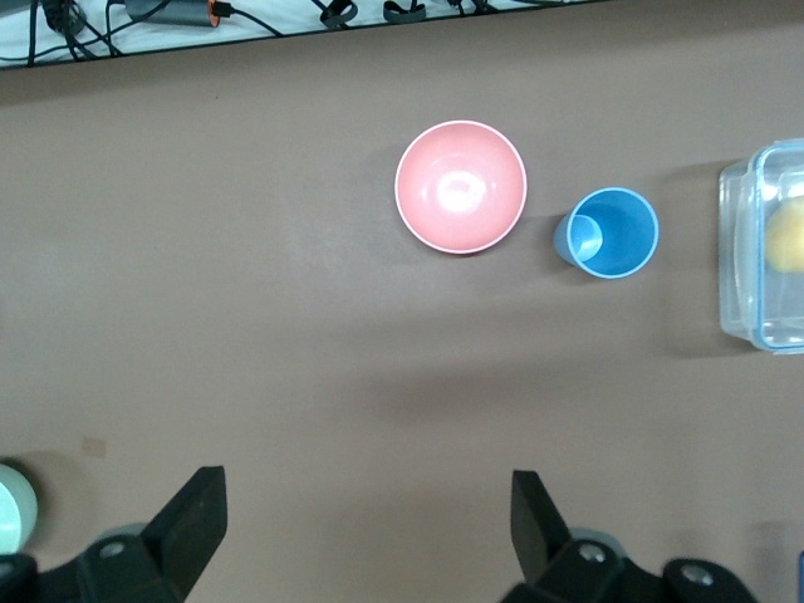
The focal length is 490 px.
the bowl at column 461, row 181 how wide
5.4 inches
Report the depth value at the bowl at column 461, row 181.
21.4 inches
